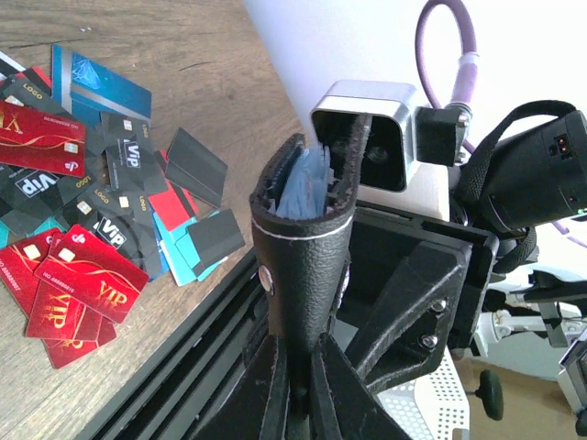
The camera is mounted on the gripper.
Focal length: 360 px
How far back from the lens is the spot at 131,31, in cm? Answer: About 42.0 cm
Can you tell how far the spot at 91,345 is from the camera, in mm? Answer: About 309 mm
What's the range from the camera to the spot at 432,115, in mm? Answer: About 140 mm
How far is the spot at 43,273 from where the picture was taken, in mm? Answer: About 289 mm
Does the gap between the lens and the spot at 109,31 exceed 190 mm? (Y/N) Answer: Y
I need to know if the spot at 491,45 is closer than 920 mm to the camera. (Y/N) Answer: Y
